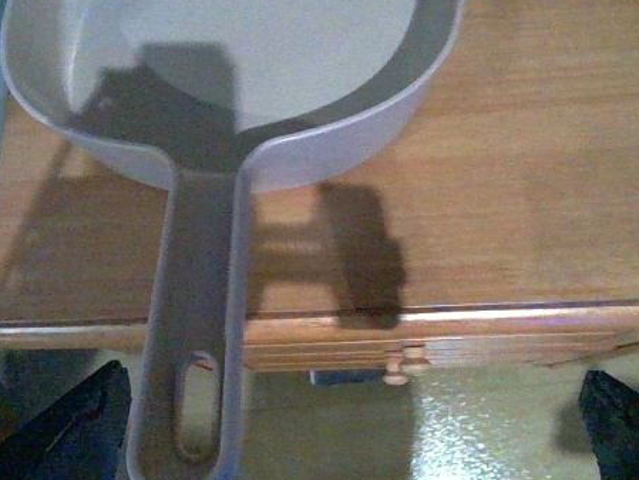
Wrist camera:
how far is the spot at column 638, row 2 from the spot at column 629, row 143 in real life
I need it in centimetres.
Best guess: 8.7 cm.
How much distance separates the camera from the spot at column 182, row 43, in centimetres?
That's 31.3 cm.
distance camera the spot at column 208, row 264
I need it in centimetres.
It's about 20.6 cm away.
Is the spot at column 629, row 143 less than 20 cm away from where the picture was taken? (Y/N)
N
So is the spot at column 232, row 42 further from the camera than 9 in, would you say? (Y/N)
Y
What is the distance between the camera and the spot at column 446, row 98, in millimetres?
Close to 296 mm.
